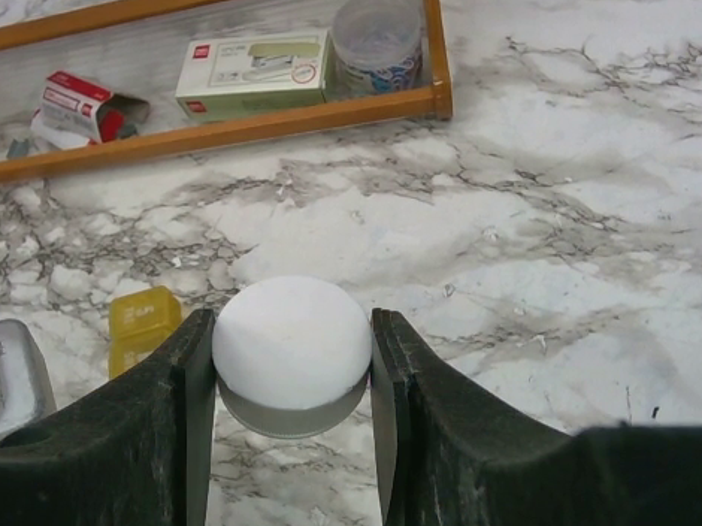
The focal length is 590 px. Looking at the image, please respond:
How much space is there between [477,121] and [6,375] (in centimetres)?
32.3

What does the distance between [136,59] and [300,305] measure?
1.455 feet

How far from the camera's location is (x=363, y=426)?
324 millimetres

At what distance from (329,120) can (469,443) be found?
1.149 feet

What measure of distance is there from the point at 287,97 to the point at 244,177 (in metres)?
0.064

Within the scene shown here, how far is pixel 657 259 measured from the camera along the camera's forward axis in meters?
0.334

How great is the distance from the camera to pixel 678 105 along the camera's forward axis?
1.235 ft

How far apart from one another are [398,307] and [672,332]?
0.146 metres

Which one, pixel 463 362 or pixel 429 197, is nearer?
pixel 463 362

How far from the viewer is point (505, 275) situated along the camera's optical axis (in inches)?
13.67

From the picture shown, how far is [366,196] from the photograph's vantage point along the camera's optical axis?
39.2 cm

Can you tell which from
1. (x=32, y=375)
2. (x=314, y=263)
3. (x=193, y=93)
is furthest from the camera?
(x=193, y=93)

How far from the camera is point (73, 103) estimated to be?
0.430 m

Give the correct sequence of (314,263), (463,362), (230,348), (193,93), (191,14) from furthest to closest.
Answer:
(191,14) > (193,93) > (314,263) > (463,362) > (230,348)

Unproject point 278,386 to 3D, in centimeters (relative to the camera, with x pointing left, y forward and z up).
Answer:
(1.6, 13.0, -2.7)

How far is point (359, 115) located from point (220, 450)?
22.9cm

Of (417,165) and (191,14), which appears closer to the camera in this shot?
(417,165)

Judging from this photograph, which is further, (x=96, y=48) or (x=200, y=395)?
(x=96, y=48)

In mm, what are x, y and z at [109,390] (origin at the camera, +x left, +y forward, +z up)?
(38, 92, -20)

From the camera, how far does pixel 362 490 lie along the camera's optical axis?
309 millimetres

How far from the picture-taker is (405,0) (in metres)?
0.390

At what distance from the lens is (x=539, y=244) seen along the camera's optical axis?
1.155 feet

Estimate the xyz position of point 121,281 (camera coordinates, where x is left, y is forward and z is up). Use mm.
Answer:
(159, 401, -13)
